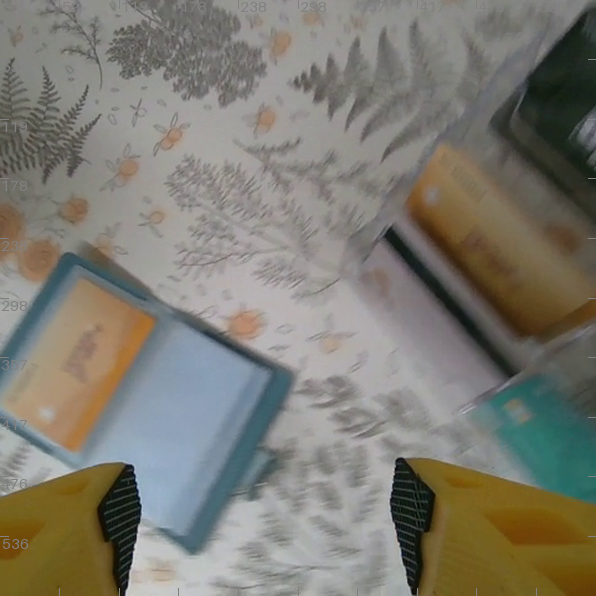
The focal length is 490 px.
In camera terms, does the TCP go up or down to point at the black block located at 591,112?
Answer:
up
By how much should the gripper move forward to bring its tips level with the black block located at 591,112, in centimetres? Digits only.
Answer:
11.9
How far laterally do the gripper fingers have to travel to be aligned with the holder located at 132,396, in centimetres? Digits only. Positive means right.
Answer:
-6.9
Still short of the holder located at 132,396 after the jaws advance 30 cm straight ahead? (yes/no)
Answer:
No
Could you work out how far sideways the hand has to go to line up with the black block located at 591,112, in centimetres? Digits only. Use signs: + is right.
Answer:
+12.2
